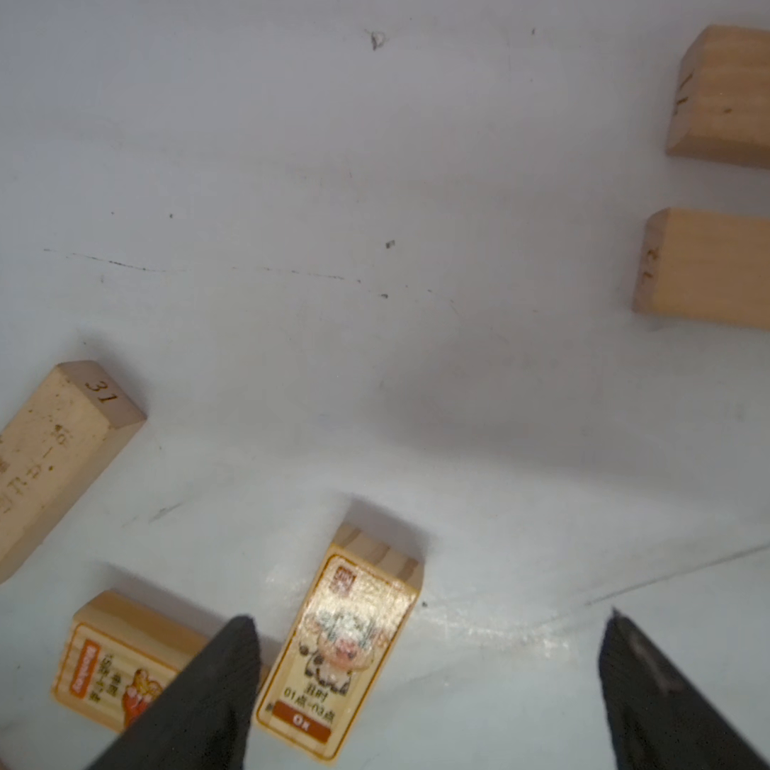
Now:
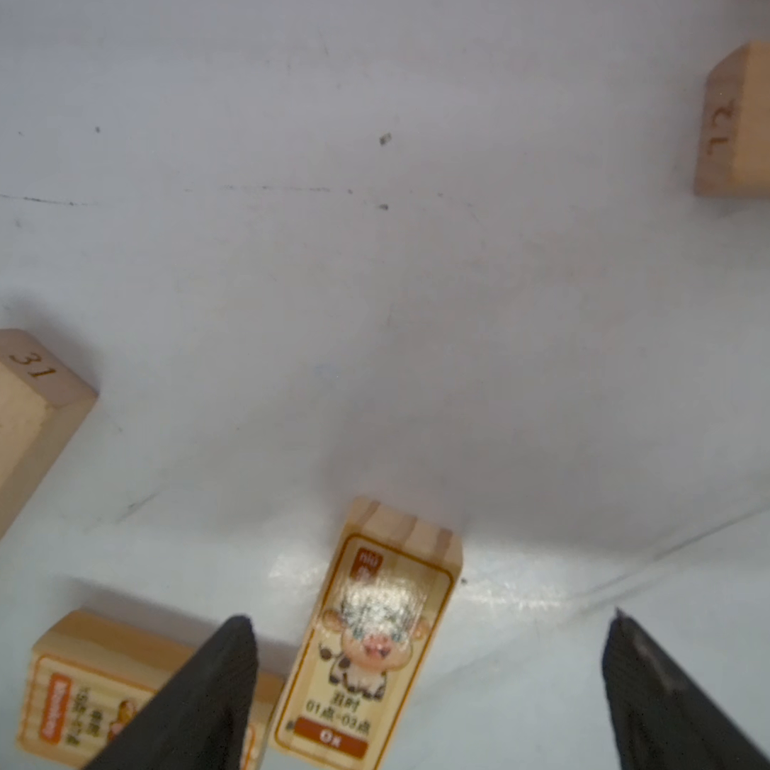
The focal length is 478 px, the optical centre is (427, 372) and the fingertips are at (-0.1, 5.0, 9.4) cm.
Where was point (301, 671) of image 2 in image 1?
[283, 663]
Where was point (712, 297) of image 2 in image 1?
[642, 393]
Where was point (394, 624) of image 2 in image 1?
[361, 632]
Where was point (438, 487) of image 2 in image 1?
[409, 522]
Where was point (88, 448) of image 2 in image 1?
[133, 459]
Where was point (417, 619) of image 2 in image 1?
[380, 630]
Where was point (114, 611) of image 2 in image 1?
[138, 595]
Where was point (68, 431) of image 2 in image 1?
[120, 445]
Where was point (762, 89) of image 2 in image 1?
[678, 244]
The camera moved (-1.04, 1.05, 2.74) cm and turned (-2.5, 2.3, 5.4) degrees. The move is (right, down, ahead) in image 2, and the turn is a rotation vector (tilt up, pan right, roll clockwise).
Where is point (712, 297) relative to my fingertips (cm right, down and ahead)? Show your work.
Same point in image 1: (642, 393)
Lens distortion: small
With the camera's turn undone = (642, 393) rotated by (2.5, -2.3, -5.4) degrees = (619, 353)
Shift in x = 619 - 712 = -93 px
Pixels from centre = 619 - 427 = 192 px
Depth = (focal length * move right - pixels from centre * move ahead) / shift = (478 * (-1.04) - 192 * 2.74) / (-93) = (-497.12 - 526.08) / (-93) = -1023.2 / (-93) = 11.0 cm
Right of the camera = (x - centre x) * depth / focal length = (712 - 427) * 11.0 / 478 = 6.6 cm
Down from the camera = (y - centre y) * depth / focal length = (297 - 372) * 11.0 / 478 = -1.7 cm
Offset = (right, down, depth) - fingertips = (6.6, -1.7, 11.0) - (-0.1, 5.0, 9.4) = (6.7, -6.7, 1.6) cm
Between the fingers? no
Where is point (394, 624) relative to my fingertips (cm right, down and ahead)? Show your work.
Same point in image 1: (361, 632)
Lens distortion: small, but non-square pixels can throw off triangulation
Depth by eye ~ 11.2 cm
Right of the camera ~ -0.8 cm
Down from the camera ~ 5.5 cm
Offset = (right, down, depth) - fingertips = (-0.8, 5.5, 11.2) - (-0.1, 5.0, 9.4) = (-0.7, 0.5, 1.8) cm
Between the fingers? maybe
